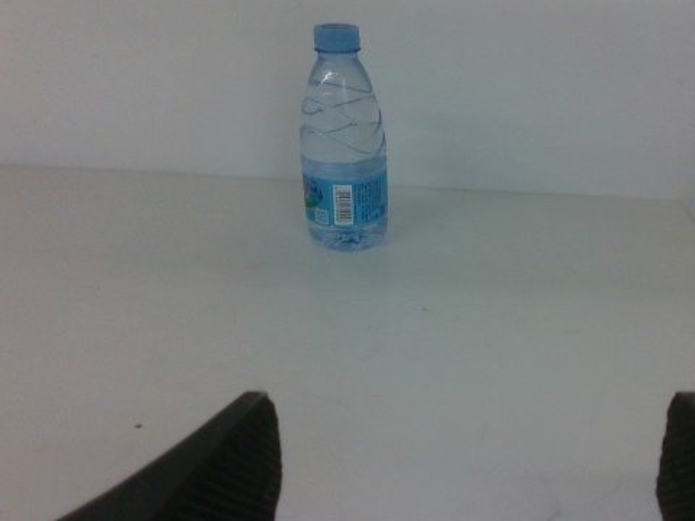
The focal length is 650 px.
Based on this wrist cam shot, is the bottle @ column 342, row 132 left of where the TCP is now? Return a boolean.
true

Given the gripper's current pointing direction, how far ahead of the fingertips is the bottle @ column 342, row 132 (mm)?
about 382 mm

